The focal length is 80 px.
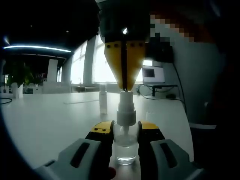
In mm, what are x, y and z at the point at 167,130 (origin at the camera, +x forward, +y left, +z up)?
(154, -115, -112)

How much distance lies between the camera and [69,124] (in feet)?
0.594

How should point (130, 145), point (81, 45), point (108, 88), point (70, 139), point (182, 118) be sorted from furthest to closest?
1. point (81, 45)
2. point (108, 88)
3. point (182, 118)
4. point (70, 139)
5. point (130, 145)

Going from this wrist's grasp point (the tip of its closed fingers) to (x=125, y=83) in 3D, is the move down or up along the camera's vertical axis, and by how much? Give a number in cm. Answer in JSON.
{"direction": "up", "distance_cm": 5.4}

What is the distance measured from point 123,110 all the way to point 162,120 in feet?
0.688

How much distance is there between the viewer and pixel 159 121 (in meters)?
0.215

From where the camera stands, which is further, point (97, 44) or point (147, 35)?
point (97, 44)

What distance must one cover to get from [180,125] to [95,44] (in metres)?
2.863

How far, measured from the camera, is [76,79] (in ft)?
9.937

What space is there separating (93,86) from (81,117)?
2127mm

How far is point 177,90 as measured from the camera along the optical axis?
0.870 m

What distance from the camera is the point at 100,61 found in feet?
6.892

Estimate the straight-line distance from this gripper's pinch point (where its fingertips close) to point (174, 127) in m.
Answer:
0.164

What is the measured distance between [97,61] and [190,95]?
2319mm

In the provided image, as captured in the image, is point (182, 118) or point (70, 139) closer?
point (70, 139)

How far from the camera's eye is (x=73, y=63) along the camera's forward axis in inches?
135.63

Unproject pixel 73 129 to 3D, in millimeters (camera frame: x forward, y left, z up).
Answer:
(156, 126, -113)

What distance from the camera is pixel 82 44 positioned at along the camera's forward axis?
2.992 meters

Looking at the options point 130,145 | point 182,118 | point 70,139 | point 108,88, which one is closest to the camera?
point 130,145

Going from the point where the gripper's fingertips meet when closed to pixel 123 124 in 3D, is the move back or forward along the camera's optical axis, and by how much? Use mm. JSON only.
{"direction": "back", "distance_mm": 46}

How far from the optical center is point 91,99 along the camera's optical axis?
2.071ft

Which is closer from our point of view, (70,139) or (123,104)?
(123,104)

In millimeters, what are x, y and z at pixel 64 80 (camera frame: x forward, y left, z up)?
(4131, 3710, 420)

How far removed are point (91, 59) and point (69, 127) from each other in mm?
2594

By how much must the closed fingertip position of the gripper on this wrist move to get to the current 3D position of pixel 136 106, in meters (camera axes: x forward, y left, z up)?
(0.286, -0.079, -0.059)

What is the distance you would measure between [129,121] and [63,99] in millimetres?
638

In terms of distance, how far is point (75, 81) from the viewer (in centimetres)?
312.4
